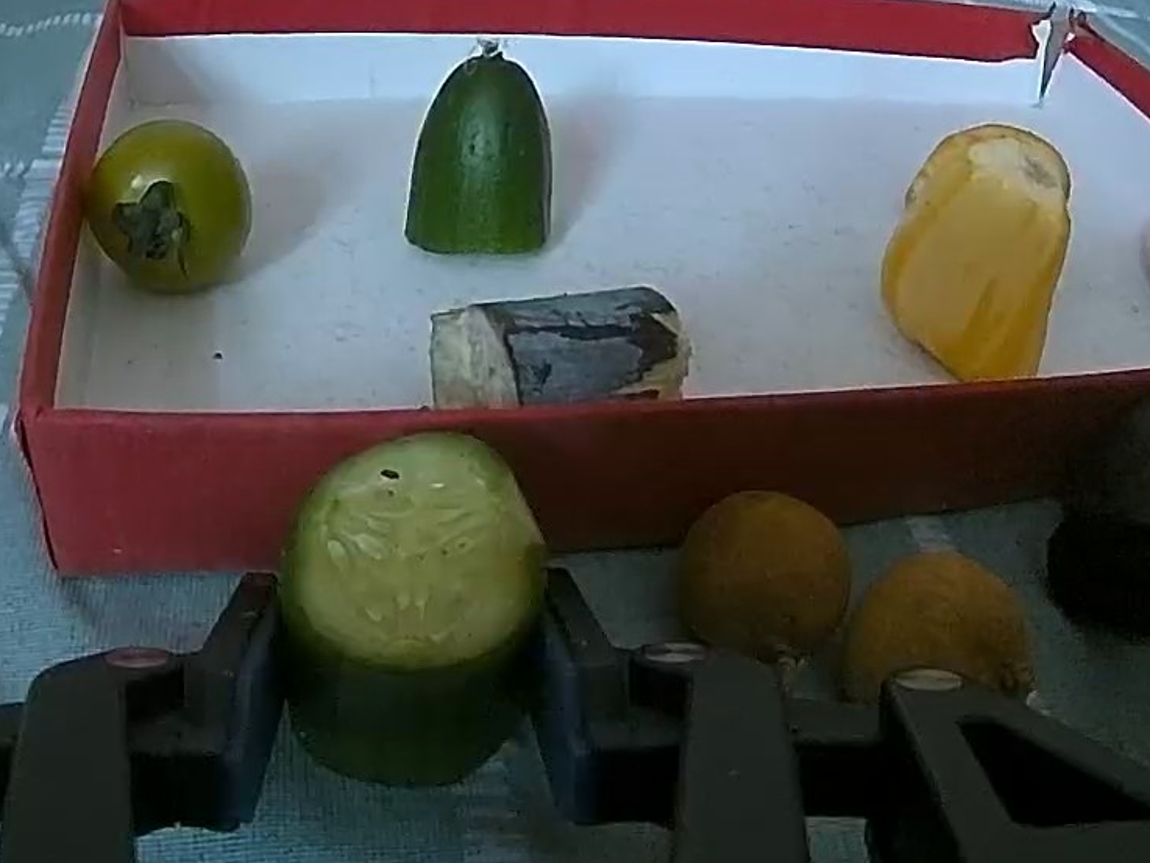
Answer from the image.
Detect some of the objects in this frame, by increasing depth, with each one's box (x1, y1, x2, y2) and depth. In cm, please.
- brown round fruit: [839, 551, 1035, 702]; 15.6 cm
- brown round fruit: [677, 492, 850, 665]; 16.3 cm
- yellow peeled fruit: [882, 125, 1070, 381]; 22.2 cm
- green tomato: [83, 119, 251, 293]; 22.7 cm

